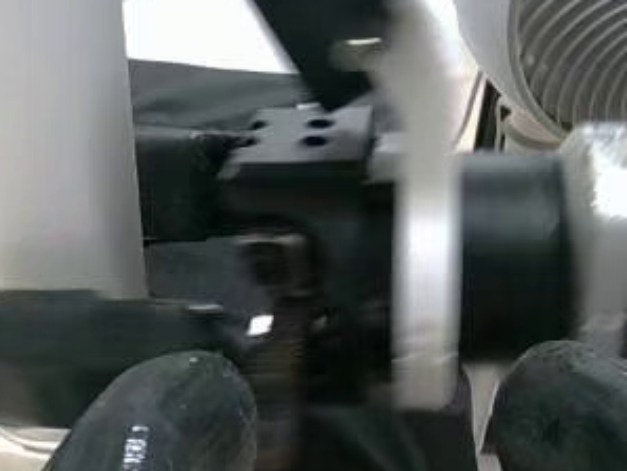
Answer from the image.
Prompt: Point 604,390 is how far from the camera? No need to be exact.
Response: 0.08 m.

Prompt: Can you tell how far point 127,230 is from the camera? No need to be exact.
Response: 0.19 m.

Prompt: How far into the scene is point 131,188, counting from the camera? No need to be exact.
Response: 0.19 m.

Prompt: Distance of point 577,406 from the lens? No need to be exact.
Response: 0.08 m.

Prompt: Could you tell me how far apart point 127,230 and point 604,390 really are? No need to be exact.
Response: 0.13 m.

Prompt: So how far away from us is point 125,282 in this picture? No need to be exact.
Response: 0.19 m.

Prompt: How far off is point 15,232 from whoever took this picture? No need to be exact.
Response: 0.18 m.

